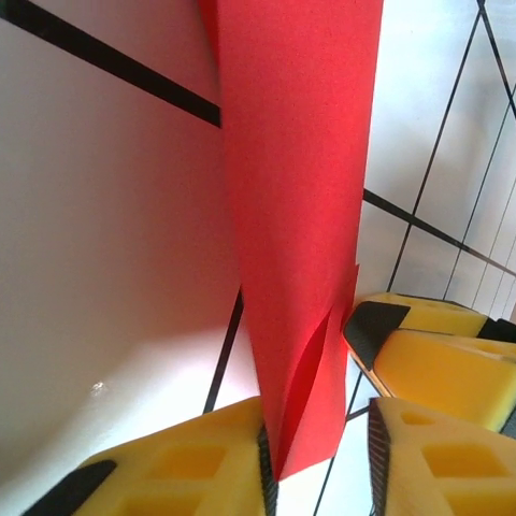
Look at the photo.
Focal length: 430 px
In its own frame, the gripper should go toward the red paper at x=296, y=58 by 0.6 centimetres to the left and 7.1 centimetres up.
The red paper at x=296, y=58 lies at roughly 7.9 centimetres from the camera.
